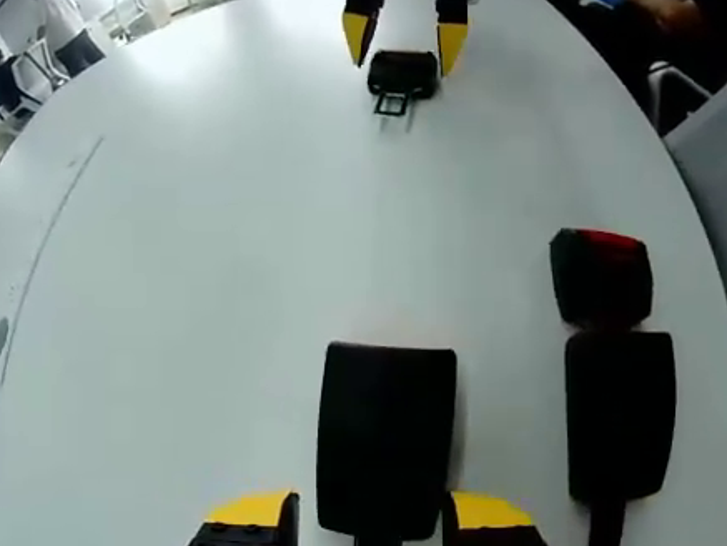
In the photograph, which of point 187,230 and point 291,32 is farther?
point 291,32

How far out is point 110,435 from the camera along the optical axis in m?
0.144

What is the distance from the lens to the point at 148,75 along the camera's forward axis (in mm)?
356

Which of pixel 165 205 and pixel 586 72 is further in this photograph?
pixel 586 72

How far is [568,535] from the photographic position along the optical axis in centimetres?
10.2

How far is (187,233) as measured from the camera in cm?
20.0

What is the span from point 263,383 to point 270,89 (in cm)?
24.3

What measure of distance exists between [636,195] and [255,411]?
0.264m

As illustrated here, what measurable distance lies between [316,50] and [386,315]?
281mm

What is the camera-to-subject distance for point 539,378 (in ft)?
0.453

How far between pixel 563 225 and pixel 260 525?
196mm

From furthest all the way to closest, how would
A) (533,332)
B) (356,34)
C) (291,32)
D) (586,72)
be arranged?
(291,32) → (586,72) → (356,34) → (533,332)

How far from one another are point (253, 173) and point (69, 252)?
177 mm

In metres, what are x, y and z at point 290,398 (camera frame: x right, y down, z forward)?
(-0.033, 0.055, 0.146)

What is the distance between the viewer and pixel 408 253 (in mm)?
174

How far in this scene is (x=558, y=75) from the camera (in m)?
0.250

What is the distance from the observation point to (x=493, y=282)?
0.532 ft

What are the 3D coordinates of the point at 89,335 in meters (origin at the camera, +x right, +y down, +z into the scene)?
(-0.180, 0.033, 0.177)

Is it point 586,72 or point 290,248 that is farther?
point 586,72

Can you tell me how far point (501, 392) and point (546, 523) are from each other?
6.5 centimetres

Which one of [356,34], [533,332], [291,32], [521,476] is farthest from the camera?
[291,32]

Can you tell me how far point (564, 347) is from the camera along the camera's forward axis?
143 mm

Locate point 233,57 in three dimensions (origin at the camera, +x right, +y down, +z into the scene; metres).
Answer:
(-0.141, -0.245, 0.320)
